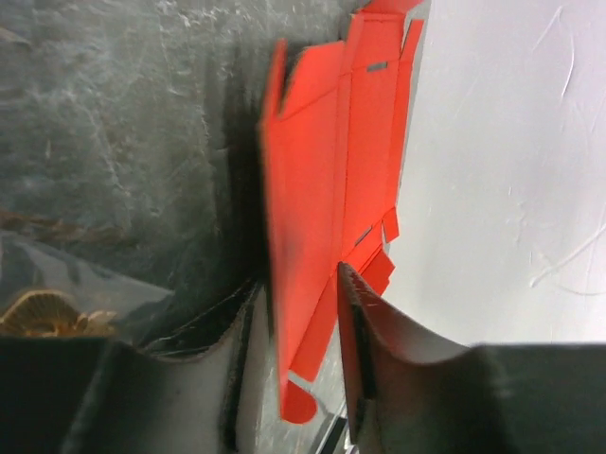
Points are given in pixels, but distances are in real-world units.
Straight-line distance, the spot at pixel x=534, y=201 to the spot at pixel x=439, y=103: 170 mm.
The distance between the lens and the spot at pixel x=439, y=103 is 469 mm.
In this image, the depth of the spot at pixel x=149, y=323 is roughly 96 mm.
